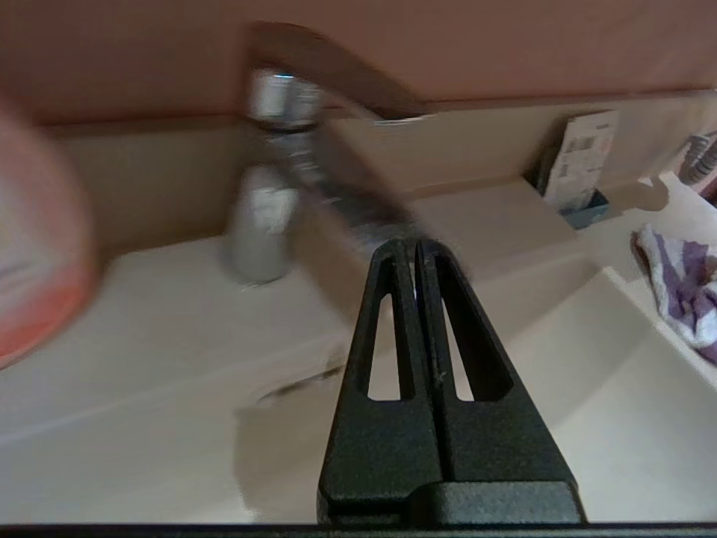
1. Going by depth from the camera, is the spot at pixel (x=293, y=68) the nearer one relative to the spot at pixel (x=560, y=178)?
Yes.
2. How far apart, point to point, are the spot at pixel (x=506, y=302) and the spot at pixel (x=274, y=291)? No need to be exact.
195 mm.
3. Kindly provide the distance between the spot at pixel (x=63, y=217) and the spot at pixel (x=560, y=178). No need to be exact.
429 mm.
